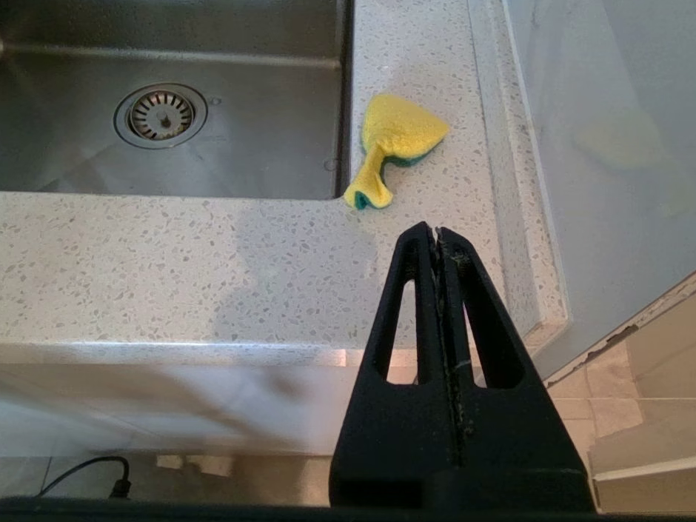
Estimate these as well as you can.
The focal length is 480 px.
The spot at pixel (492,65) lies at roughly 34.4 cm from the camera.
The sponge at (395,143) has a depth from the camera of 32.1 cm.
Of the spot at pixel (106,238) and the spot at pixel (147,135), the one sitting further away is the spot at pixel (147,135).
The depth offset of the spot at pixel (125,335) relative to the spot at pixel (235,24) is -35.8 cm.
